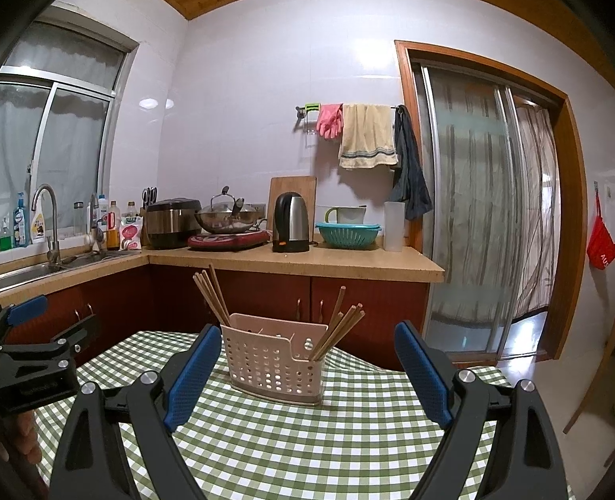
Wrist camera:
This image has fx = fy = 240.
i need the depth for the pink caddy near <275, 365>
37.9 cm
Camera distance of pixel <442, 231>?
139.1 cm
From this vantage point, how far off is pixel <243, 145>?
134.6 cm
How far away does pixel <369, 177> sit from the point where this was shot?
121.4 cm
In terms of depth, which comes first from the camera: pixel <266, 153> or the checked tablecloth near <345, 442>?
The checked tablecloth near <345, 442>
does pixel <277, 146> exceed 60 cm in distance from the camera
Yes
